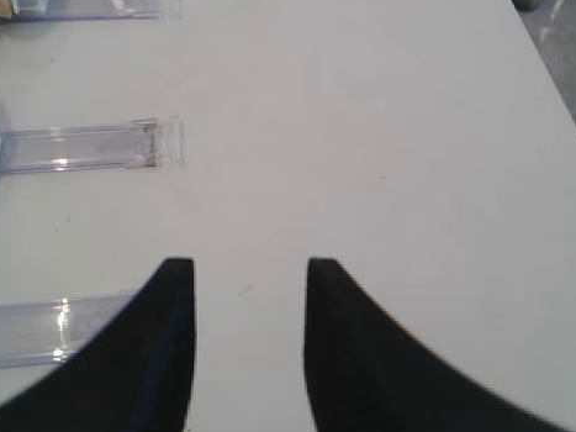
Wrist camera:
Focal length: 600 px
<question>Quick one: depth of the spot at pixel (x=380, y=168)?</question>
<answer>Approximately 0.395 metres</answer>
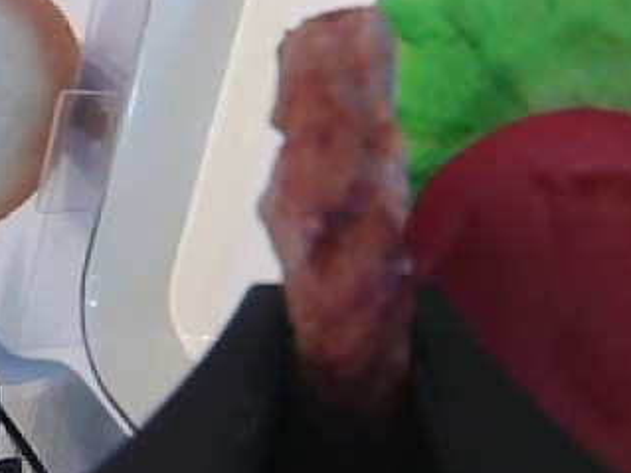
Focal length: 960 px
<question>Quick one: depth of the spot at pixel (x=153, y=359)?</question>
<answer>Approximately 0.292 metres</answer>
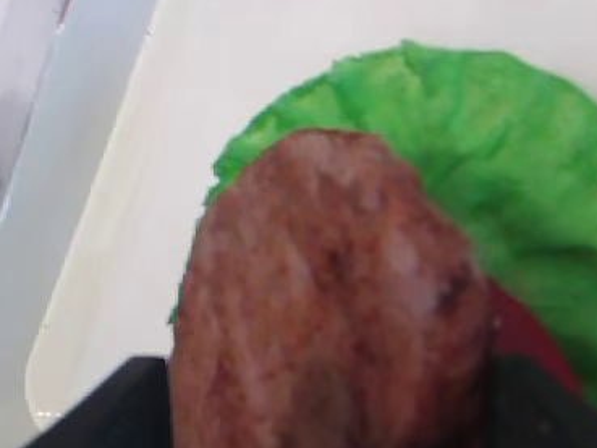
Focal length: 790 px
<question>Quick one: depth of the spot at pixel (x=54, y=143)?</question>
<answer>Approximately 0.257 metres</answer>
